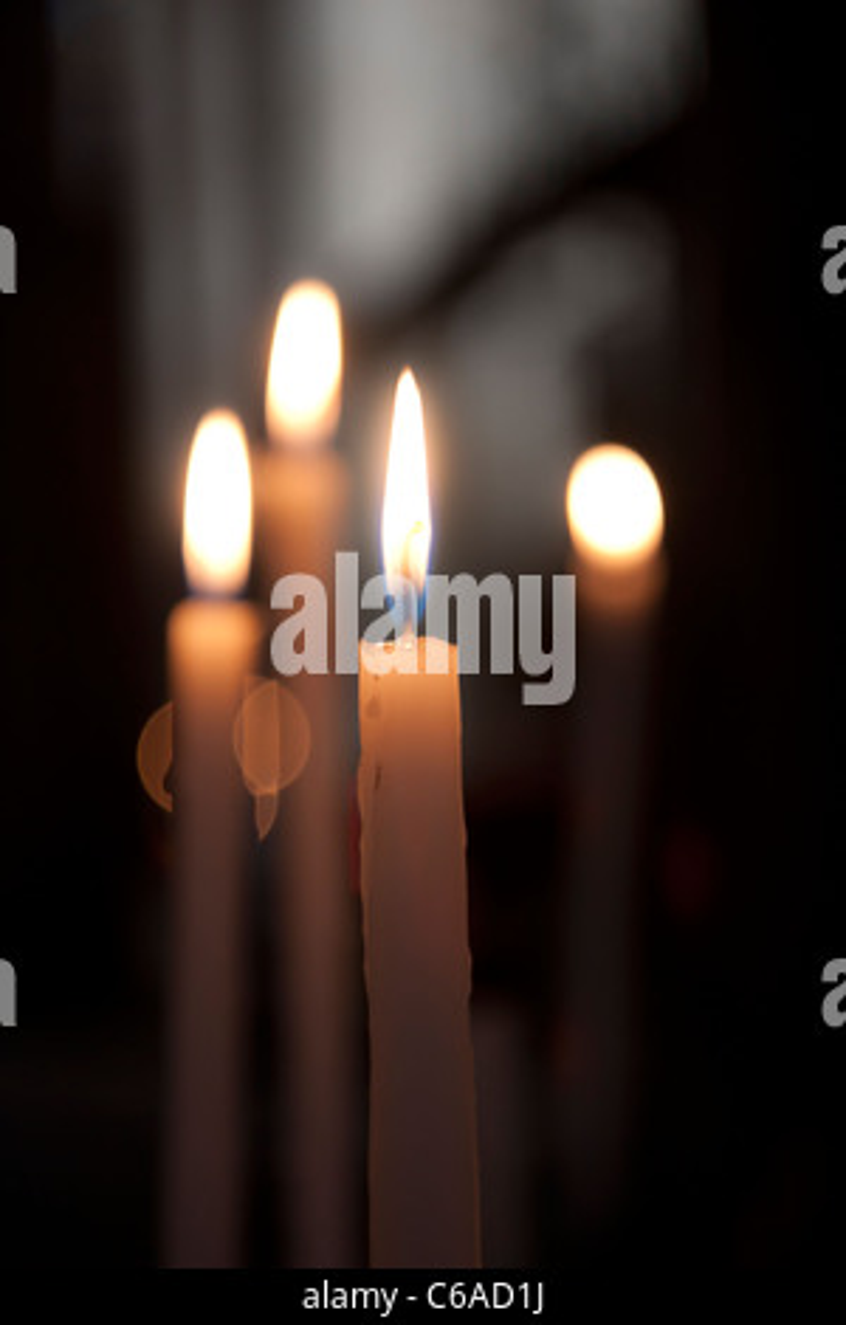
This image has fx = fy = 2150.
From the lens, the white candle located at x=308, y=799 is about 0.529 metres away.
